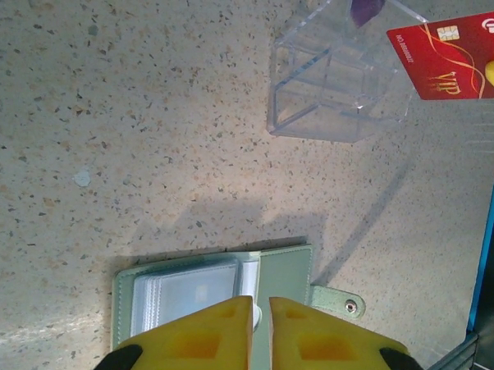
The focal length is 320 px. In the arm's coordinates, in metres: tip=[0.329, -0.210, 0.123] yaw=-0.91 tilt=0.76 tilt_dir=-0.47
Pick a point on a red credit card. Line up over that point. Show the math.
Red credit card: at (445, 55)
Spot straight below the gripper: (131, 231)
Gap right in the picture ≈ 0.150 m
Gap up in the picture ≈ 0.098 m
Picture right, in the arm's axes = (cos(yaw), sin(yaw)) = (cos(-0.91), sin(-0.91)) = (0.614, -0.790)
Picture up, in the arm's axes = (-sin(yaw), cos(yaw)) = (0.790, 0.614)
Move = gap right * picture right + gap up * picture up = 0.150 * (0.614, -0.790) + 0.098 * (0.790, 0.614) = (0.170, -0.058) m
Goal = tip + move = (0.329, -0.210) + (0.170, -0.058) = (0.499, -0.268) m
Distance to move = sqrt(0.170^2 + (-0.058)^2) = 0.180 m
Already lined up (within 0.02 m)? 0.180 >= 0.02, so no
